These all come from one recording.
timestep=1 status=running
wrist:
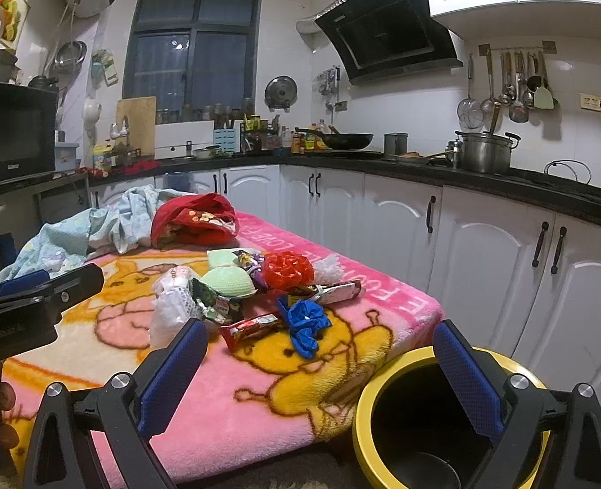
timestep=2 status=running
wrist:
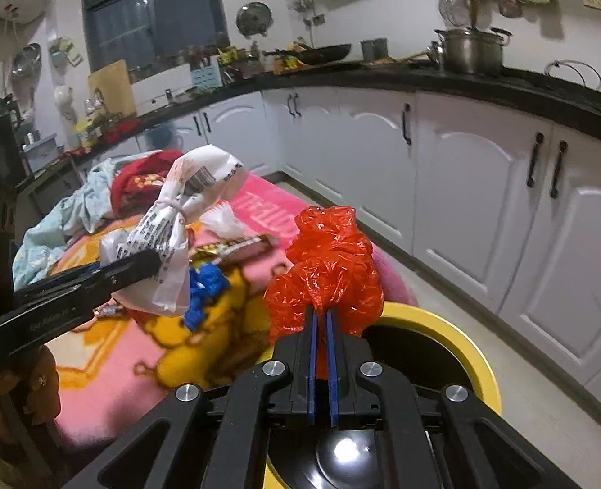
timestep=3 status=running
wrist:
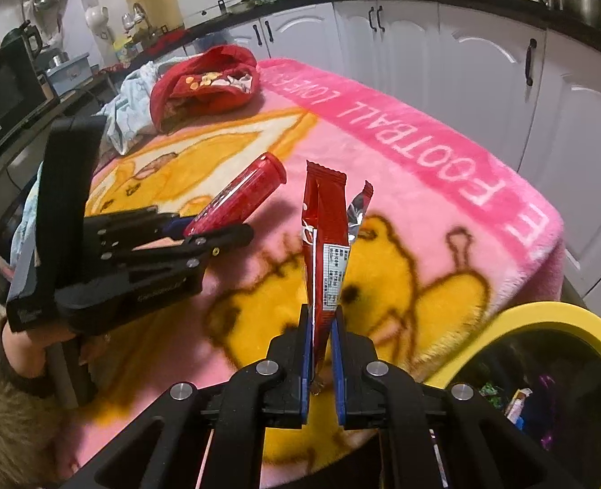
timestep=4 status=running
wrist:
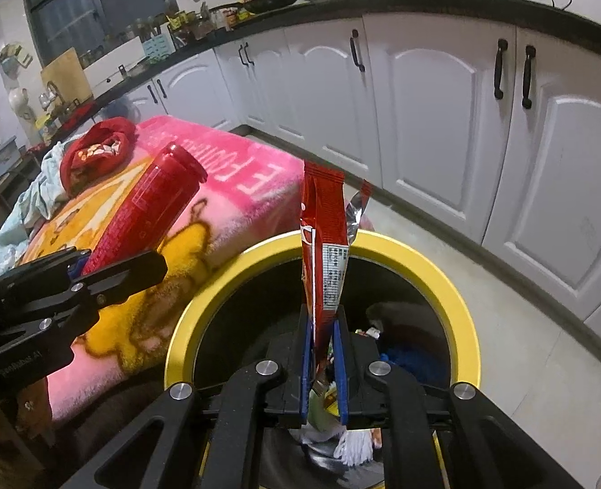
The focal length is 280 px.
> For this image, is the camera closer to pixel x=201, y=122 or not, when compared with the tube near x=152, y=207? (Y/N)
N
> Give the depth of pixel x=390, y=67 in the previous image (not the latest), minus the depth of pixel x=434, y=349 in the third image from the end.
70.7cm
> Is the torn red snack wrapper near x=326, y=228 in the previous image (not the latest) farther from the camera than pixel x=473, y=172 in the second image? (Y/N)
N
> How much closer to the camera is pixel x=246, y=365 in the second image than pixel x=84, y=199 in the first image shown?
92.7cm
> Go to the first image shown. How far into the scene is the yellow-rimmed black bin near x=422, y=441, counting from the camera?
34.1cm
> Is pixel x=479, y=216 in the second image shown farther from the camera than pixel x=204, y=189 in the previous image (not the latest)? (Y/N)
Y
